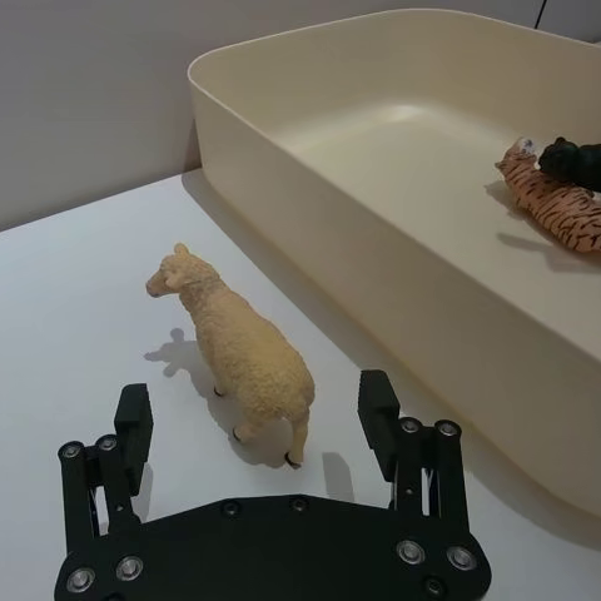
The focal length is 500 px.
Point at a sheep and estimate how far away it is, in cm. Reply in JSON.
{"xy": [246, 363], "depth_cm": 19.3}
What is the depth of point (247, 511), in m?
0.12
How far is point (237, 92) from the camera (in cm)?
34.0
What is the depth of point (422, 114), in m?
0.42
